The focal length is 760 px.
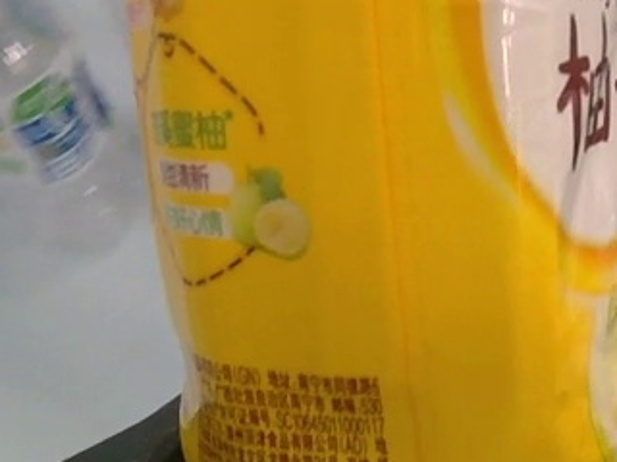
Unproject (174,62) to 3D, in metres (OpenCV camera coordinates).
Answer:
(-0.012, -0.016, 0.076)

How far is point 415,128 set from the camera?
0.069 meters

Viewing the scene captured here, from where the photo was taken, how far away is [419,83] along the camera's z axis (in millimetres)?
69

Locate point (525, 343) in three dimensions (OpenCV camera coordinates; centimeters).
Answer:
(2.2, 1.2, 7.5)

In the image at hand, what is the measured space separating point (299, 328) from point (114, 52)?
0.540m

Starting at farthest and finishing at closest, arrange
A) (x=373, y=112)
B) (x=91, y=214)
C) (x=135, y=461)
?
(x=91, y=214) → (x=135, y=461) → (x=373, y=112)

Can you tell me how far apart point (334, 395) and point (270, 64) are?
0.107 ft

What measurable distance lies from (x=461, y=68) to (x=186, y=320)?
4.0cm

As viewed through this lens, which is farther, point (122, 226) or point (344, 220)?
point (122, 226)

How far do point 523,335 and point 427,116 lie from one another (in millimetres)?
25

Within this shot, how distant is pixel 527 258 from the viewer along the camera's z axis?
73mm

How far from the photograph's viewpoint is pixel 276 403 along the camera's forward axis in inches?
3.09

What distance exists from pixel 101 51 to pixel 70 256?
16.9 cm

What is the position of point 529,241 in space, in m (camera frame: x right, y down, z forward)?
(0.022, 0.001, 0.073)

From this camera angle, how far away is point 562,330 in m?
0.077

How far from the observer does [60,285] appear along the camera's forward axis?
0.483 m

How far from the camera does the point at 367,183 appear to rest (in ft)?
0.231

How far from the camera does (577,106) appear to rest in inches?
2.96

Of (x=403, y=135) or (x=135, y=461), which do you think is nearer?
(x=403, y=135)

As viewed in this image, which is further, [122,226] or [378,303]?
[122,226]

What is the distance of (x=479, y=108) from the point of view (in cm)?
7.0

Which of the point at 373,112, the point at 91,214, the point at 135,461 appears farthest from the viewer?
the point at 91,214
